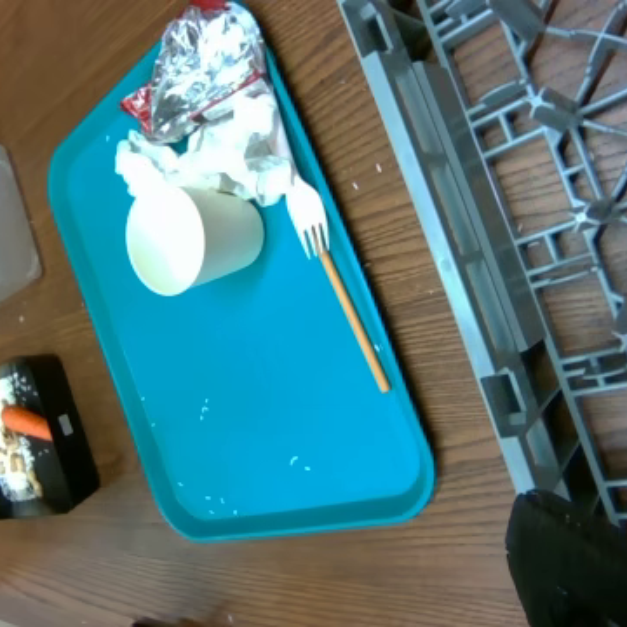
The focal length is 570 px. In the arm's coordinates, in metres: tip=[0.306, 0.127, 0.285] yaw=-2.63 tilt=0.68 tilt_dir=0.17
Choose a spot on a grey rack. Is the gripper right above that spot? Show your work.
Grey rack: pixel (533, 424)
Where the gripper would land: (553, 288)
Error right in the image ~ 0.009 m (measured parallel to the ground, though from here the point appears left of the landing spot)
Error up in the image ~ -0.055 m
Image right, in the arm's axes = (cos(yaw), sin(yaw)) = (cos(-2.63), sin(-2.63)) = (-0.872, -0.490)
Image up, in the arm's axes = (-sin(yaw), cos(yaw)) = (0.490, -0.872)
Move = error right * image right + error up * image up = 0.009 * (-0.872, -0.490) + (-0.055) * (0.490, -0.872) = (-0.035, 0.044) m
New position = tip + move = (0.306, 0.127) + (-0.035, 0.044) = (0.271, 0.171) m
Distance to move = sqrt((-0.035)**2 + 0.044**2) = 0.056 m
Lined up (within 0.02 m)? 0.056 >= 0.02, so no
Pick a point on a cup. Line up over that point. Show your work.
Cup: pixel (192, 227)
Where the gripper would land: (553, 288)
Error right in the image ~ -0.202 m
Error up in the image ~ 0.028 m
Image right, in the arm's axes = (cos(yaw), sin(yaw)) = (cos(-2.63), sin(-2.63)) = (-0.872, -0.490)
Image up, in the arm's axes = (-sin(yaw), cos(yaw)) = (0.490, -0.872)
Move = error right * image right + error up * image up = -0.202 * (-0.872, -0.490) + 0.028 * (0.490, -0.872) = (0.190, 0.075) m
New position = tip + move = (0.306, 0.127) + (0.190, 0.075) = (0.496, 0.202) m
Distance to move = sqrt(0.190**2 + 0.075**2) = 0.204 m
Lined up before moving (within 0.02 m)? 0.204 >= 0.02, so no
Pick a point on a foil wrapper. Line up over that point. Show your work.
Foil wrapper: pixel (211, 42)
Where the gripper would land: (553, 288)
Error right in the image ~ -0.228 m
Error up in the image ~ 0.154 m
Image right, in the arm's axes = (cos(yaw), sin(yaw)) = (cos(-2.63), sin(-2.63)) = (-0.872, -0.490)
Image up, in the arm's axes = (-sin(yaw), cos(yaw)) = (0.490, -0.872)
Move = error right * image right + error up * image up = -0.228 * (-0.872, -0.490) + 0.154 * (0.490, -0.872) = (0.274, -0.023) m
New position = tip + move = (0.306, 0.127) + (0.274, -0.023) = (0.580, 0.104) m
Distance to move = sqrt(0.274**2 + (-0.023)**2) = 0.275 m
Lined up before moving (within 0.02 m)? 0.275 >= 0.02, so no
